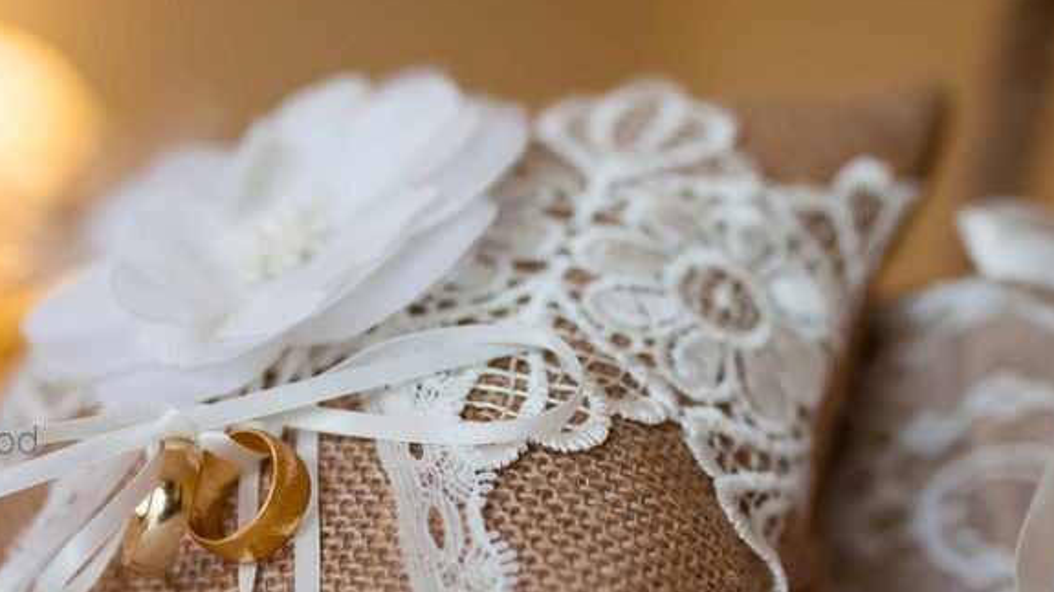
**How far from the camera would you say the white fabric flower near 277,241 is?**
0.289 m

**What's the spatial distance between the white satin ribbon near 204,424 and the white fabric flower near 277,241?**
0.042 m

**Taking depth into account, what's the distance between the pair of gold rings near 204,504 and the gold wedding ring near 164,512?**
0.007 m

**depth check: the surface at 268,156 beyond the pair of gold rings near 204,504?**
yes

